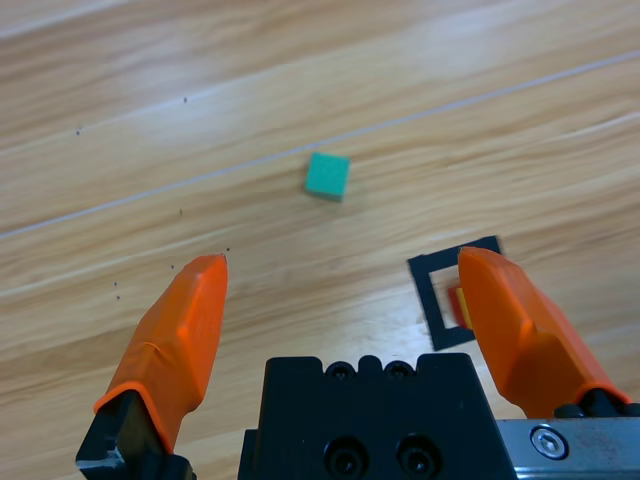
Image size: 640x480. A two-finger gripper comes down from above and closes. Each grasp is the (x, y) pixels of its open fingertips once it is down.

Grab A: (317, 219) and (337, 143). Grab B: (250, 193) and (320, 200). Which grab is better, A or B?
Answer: A

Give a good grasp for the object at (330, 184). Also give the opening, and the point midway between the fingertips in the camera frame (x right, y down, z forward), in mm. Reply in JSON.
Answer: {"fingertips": [[301, 176], [356, 187]], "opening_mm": 62, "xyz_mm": [10, -68, 435]}

